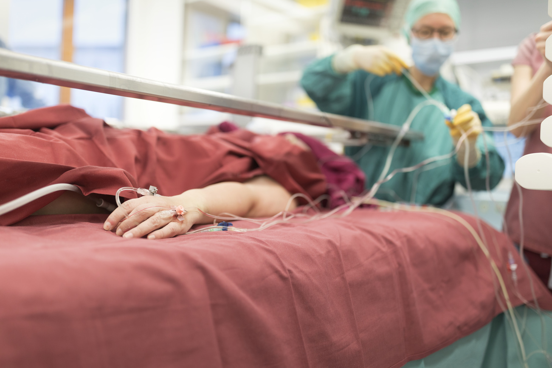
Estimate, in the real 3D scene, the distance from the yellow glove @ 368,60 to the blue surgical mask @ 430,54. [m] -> 0.23m
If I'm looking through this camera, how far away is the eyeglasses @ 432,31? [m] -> 1.67m
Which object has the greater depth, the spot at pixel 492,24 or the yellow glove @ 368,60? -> The spot at pixel 492,24
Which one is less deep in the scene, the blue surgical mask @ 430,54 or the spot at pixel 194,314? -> The spot at pixel 194,314
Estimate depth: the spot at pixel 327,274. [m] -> 0.92m
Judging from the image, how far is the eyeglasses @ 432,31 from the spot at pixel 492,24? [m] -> 0.76m
